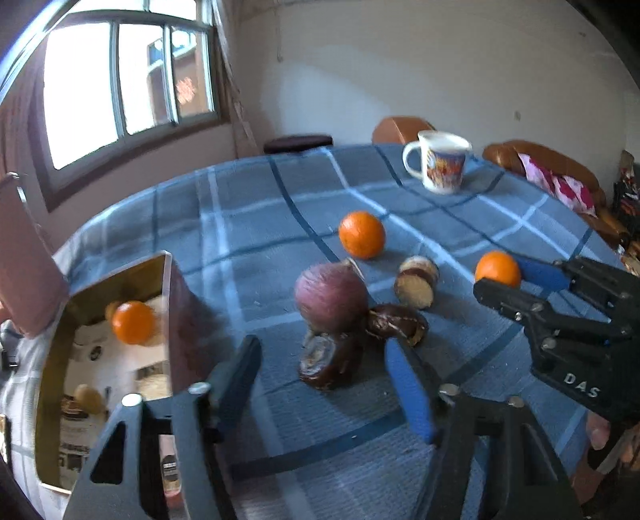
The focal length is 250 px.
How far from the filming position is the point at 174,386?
0.099 metres

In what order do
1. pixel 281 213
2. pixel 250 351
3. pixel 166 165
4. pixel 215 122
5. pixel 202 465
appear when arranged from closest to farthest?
pixel 202 465 < pixel 250 351 < pixel 281 213 < pixel 166 165 < pixel 215 122

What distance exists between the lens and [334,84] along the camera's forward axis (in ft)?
6.061

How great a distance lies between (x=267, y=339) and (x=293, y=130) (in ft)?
8.443

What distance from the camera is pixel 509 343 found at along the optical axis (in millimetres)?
150

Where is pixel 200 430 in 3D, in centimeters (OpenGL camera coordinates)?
(-3.4, -4.3, -5.3)

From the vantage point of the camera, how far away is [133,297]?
0.655ft

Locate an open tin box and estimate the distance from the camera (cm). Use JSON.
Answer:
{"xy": [176, 304], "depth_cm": 15.9}

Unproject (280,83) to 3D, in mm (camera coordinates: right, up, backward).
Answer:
(-415, 1917, -1878)

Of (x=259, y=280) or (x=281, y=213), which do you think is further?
(x=281, y=213)

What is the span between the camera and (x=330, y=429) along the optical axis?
0.122m

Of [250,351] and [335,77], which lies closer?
[250,351]

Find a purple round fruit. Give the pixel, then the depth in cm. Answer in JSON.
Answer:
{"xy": [331, 298], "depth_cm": 14.8}

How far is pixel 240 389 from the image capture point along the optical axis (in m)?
0.081

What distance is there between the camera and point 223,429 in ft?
0.200

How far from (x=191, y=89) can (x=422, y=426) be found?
2.402 meters

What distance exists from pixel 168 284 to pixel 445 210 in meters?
0.363

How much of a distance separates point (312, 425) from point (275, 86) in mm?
2708

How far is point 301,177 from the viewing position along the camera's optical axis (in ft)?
1.239
